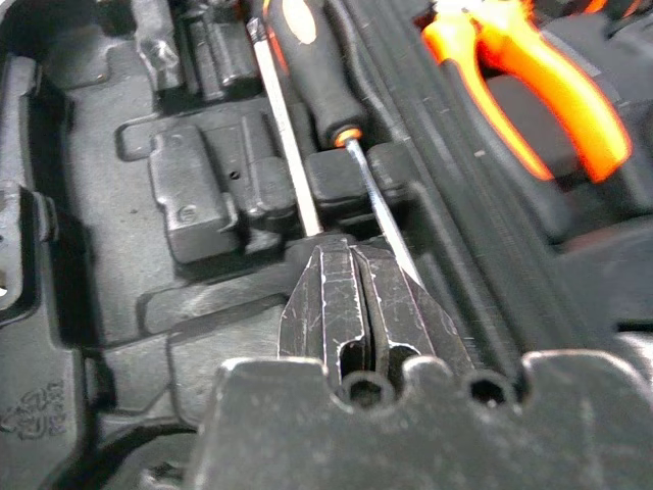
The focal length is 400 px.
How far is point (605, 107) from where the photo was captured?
13.2 centimetres

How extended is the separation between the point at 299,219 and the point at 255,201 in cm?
1.4

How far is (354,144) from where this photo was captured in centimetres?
13.3

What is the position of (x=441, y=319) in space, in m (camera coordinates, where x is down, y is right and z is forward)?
(0.013, 0.020, 0.070)

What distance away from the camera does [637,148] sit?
12.7cm

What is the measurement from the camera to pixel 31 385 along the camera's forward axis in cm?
9.9

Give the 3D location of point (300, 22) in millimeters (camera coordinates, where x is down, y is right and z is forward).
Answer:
(-83, -8, 152)

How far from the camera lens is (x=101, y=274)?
0.13m

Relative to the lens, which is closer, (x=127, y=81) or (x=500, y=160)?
(x=500, y=160)

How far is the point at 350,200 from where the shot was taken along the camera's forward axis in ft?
0.40

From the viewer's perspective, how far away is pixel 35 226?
120 millimetres

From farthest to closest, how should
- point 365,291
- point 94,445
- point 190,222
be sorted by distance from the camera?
point 190,222, point 94,445, point 365,291

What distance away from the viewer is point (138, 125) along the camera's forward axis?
0.15 metres

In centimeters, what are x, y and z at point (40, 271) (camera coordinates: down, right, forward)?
(0.8, -8.0, 11.3)

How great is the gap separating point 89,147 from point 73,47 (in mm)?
50

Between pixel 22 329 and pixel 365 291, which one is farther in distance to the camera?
pixel 22 329

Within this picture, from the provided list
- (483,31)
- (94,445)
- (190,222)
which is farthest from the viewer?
(483,31)

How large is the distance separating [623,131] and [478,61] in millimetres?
56

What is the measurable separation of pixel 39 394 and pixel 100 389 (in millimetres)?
13

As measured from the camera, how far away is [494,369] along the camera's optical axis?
103 millimetres

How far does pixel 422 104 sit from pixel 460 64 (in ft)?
0.08

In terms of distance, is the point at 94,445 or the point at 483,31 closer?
the point at 94,445

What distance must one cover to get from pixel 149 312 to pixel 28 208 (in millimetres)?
49
